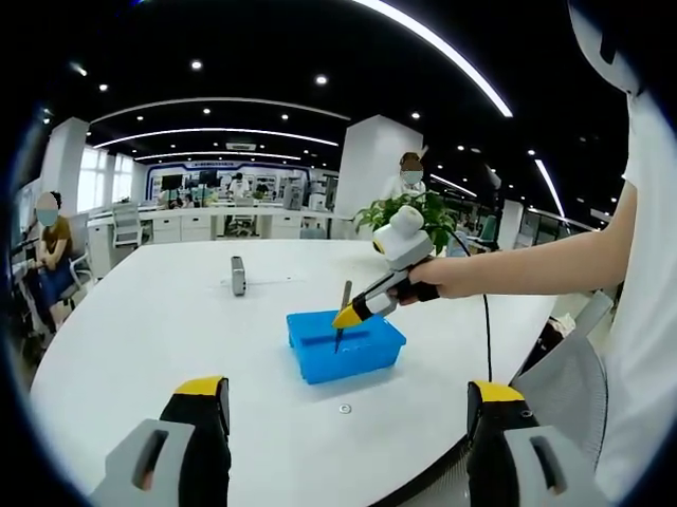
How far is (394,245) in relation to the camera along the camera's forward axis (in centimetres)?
28.4

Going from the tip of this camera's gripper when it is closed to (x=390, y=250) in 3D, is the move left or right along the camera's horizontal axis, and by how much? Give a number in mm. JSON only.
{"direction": "right", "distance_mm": 48}

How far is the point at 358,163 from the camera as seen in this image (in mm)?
3195

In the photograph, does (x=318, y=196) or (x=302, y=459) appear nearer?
(x=302, y=459)

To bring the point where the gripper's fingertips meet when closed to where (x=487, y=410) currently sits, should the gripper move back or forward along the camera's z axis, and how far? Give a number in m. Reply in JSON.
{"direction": "back", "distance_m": 0.049}

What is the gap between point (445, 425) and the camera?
0.739ft

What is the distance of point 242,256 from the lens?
79.0 centimetres

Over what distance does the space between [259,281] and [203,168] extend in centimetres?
571.1

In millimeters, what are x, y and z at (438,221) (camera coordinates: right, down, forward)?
(315, -190, 750)

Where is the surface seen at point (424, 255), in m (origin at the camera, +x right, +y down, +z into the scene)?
(0.096, -0.024, 0.279)

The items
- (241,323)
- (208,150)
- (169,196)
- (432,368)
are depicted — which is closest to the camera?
(432,368)

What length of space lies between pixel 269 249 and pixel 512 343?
0.944m

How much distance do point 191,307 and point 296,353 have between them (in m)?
0.289

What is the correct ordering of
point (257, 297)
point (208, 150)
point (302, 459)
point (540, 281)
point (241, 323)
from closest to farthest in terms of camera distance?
point (302, 459) < point (540, 281) < point (241, 323) < point (257, 297) < point (208, 150)

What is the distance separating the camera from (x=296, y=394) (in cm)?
25.9

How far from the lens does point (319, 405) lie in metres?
0.248

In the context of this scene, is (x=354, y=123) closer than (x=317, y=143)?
Yes

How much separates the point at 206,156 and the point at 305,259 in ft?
18.320

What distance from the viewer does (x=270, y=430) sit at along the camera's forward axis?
0.642 ft

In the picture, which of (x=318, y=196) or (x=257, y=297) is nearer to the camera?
(x=257, y=297)

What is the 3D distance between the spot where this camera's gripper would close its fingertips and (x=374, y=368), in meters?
0.228

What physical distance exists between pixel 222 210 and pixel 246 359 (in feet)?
8.562

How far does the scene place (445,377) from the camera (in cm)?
32.0

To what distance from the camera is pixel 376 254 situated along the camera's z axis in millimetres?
1100

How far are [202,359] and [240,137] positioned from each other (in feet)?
18.900

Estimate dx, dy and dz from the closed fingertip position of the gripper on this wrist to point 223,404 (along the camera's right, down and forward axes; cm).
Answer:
(-6.0, -0.1, -4.1)

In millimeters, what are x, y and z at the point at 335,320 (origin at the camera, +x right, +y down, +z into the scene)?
(-22, 68, 315)
